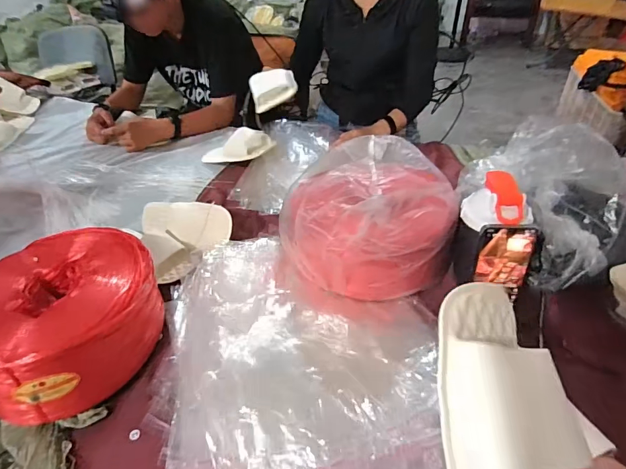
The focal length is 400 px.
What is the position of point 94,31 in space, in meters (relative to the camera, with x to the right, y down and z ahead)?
(-1.267, -1.178, 2.282)

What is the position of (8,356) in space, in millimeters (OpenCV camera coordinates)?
(-369, 148, 471)

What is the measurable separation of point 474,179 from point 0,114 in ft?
5.095

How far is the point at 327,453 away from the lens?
1.592 feet

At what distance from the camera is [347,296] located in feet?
2.238

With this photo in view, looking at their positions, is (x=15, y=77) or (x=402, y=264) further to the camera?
(x=15, y=77)

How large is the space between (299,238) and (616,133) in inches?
89.88

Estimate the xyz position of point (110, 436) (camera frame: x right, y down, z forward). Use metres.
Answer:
(-0.274, 0.273, 0.533)

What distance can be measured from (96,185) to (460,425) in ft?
3.439

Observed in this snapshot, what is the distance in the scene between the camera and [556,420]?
0.293 metres

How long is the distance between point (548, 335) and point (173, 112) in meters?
1.139

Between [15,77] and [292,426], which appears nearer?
[292,426]

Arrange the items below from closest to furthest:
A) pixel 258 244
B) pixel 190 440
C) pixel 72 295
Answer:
pixel 190 440, pixel 72 295, pixel 258 244

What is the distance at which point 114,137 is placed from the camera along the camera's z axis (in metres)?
1.203

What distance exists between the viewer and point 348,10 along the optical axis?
4.069 feet

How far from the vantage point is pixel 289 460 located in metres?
0.485

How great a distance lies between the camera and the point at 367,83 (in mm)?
1346

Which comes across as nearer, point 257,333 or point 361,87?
point 257,333

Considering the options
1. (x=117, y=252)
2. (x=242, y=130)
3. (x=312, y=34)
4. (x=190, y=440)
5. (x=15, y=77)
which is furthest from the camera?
(x=15, y=77)

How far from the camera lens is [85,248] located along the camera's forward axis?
24.91 inches

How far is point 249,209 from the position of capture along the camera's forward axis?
36.47 inches

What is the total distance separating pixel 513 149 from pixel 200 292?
620mm

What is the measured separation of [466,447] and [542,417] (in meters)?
0.055
